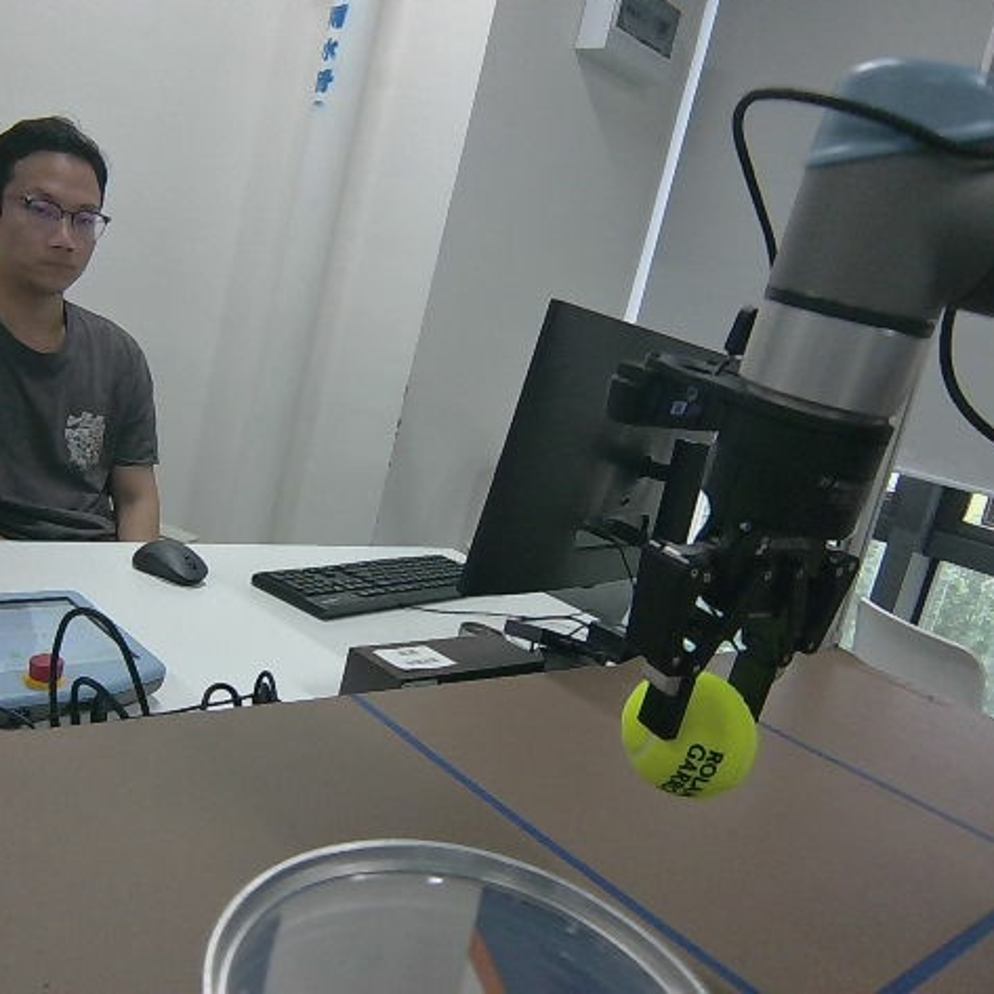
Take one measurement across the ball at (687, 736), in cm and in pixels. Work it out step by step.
True span ≈ 6.6 cm
Opposite edges: (625, 746), (754, 727)
Span in pixels = √((754 - 625)² + (746 - 727)²) = 130 px
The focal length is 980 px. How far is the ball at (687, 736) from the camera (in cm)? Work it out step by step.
Depth = focal length · true span / span in pixels = 980 · 6.6 / 130 = 49.8 cm
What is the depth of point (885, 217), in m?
0.404
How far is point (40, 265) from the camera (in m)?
1.497
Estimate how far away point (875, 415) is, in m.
0.426
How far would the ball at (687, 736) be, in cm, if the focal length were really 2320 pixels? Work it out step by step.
Depth = focal length · true span / span in pixels = 2320 · 6.6 / 130 = 117.8 cm
